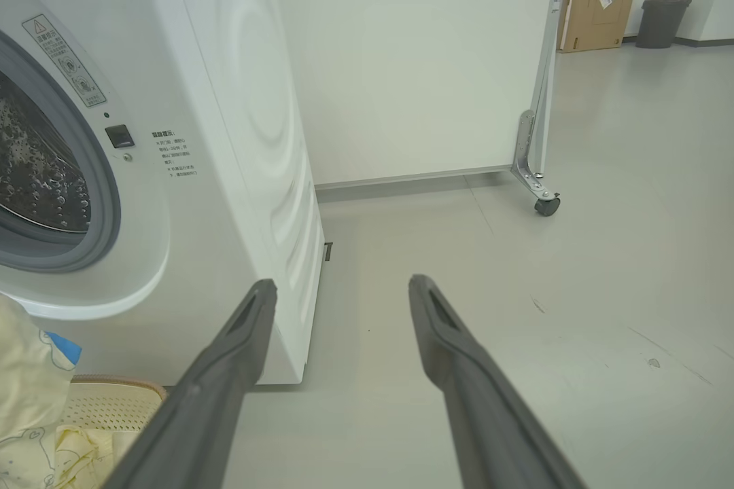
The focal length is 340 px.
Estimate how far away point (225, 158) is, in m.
0.34
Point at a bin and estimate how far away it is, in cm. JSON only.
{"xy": [660, 21], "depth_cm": 216.1}
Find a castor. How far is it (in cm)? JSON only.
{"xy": [547, 204], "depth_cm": 86.7}
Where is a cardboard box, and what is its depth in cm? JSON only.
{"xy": [591, 24], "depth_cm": 223.6}
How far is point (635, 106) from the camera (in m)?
1.38
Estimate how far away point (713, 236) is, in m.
0.73
